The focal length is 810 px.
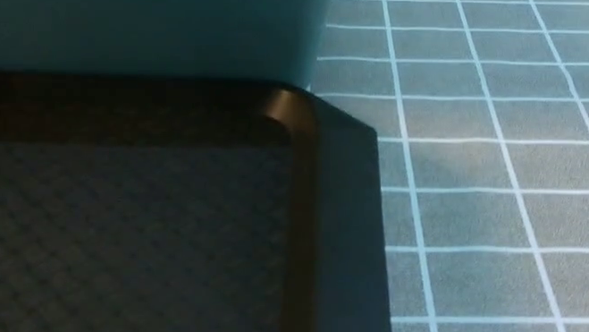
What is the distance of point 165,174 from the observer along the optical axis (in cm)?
37.3

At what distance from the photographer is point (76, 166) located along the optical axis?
37.8cm

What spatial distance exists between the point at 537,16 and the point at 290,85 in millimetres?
204

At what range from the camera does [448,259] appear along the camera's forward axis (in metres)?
0.339

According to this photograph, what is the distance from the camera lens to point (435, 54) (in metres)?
0.478

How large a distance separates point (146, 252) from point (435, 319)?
0.119m

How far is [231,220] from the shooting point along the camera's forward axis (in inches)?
13.65

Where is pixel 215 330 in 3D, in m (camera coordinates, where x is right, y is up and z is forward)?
(-0.029, -0.060, 0.299)

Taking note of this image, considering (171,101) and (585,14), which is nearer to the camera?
(171,101)

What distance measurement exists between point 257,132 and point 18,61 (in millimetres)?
127

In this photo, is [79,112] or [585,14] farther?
[585,14]

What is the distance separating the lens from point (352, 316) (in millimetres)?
266

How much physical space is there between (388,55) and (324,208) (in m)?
0.190

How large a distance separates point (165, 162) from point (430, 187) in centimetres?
12.3

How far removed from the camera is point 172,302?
0.310m

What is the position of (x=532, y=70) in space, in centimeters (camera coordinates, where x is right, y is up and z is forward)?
(13.9, 5.6, 46.6)

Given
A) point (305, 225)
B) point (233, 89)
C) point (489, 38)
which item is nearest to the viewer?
point (305, 225)

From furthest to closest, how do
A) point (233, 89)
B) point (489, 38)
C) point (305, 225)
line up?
point (489, 38) → point (233, 89) → point (305, 225)

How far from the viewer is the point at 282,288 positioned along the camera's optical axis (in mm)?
315

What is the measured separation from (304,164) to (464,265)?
0.275 ft

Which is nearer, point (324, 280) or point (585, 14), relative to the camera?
point (324, 280)

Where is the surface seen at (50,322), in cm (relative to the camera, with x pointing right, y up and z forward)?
(-8.8, -5.7, 30.4)

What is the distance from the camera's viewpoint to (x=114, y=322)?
0.995ft
